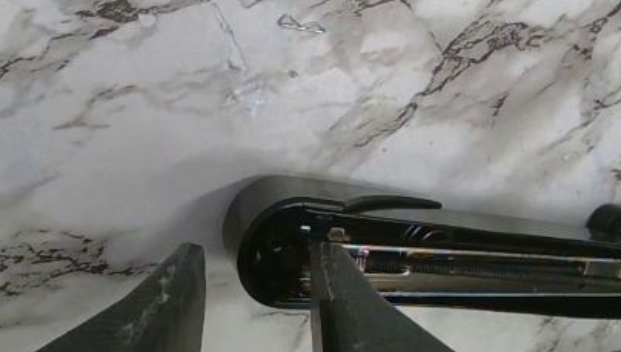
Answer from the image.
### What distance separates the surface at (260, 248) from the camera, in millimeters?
160 millimeters

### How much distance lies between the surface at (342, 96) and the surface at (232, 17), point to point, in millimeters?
36 millimeters

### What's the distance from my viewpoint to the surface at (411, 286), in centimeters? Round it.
18 centimeters

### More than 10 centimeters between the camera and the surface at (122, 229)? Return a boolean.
true

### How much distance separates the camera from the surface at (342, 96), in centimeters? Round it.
17 centimeters

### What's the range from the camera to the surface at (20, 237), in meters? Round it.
0.15 meters

